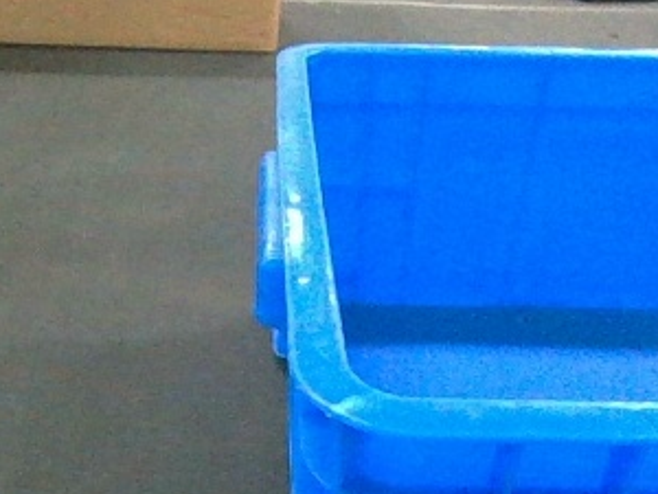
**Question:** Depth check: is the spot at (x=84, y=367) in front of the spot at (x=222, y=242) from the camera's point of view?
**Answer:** Yes

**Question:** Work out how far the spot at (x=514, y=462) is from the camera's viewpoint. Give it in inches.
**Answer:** 8.3 in

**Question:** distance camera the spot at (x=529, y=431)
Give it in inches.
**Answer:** 8.0 in

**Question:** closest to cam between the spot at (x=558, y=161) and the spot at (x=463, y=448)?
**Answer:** The spot at (x=463, y=448)

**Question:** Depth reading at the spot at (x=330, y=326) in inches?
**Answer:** 9.4 in

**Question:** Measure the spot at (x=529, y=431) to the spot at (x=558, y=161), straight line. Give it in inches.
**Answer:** 13.3 in

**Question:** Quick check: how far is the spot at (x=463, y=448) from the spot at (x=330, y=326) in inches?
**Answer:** 2.0 in

